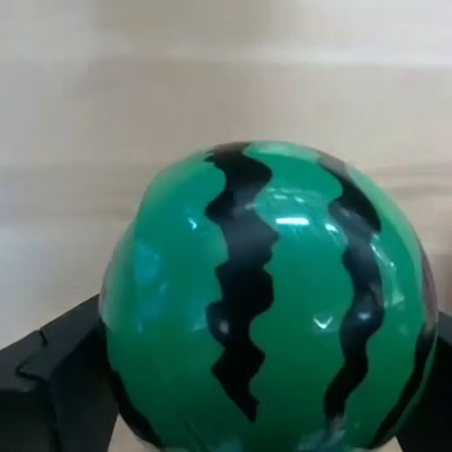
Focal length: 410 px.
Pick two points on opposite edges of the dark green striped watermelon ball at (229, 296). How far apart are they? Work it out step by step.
Actual span ~ 5.7 cm
Edge pixels: (102, 296), (433, 296)
Apparent span = 433 - 102 = 331 px
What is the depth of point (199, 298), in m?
0.063
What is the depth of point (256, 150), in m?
0.076
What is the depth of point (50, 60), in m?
0.172
